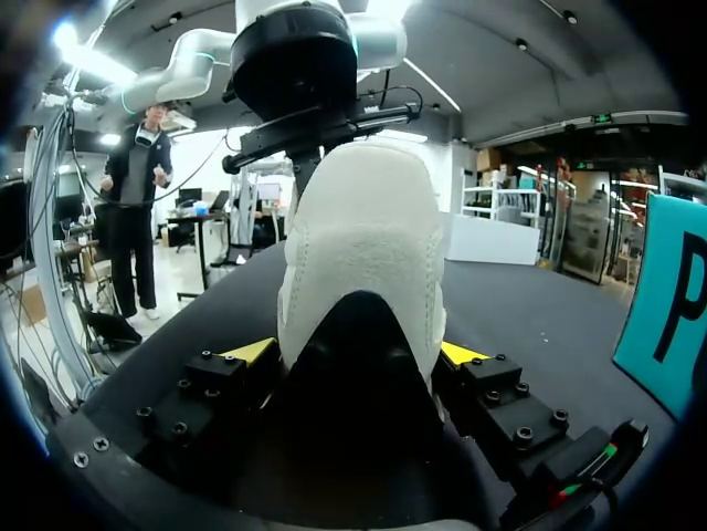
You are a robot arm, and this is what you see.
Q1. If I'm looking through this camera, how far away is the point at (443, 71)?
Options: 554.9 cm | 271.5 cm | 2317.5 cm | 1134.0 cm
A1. 271.5 cm

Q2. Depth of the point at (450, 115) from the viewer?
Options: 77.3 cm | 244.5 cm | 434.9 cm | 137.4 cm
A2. 434.9 cm

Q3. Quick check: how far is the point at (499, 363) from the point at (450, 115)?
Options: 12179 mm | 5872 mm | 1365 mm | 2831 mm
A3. 5872 mm

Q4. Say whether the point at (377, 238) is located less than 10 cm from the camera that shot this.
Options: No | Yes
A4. Yes

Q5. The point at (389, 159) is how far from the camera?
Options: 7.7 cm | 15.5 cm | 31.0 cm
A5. 7.7 cm

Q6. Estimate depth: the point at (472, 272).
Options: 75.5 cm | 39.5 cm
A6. 39.5 cm

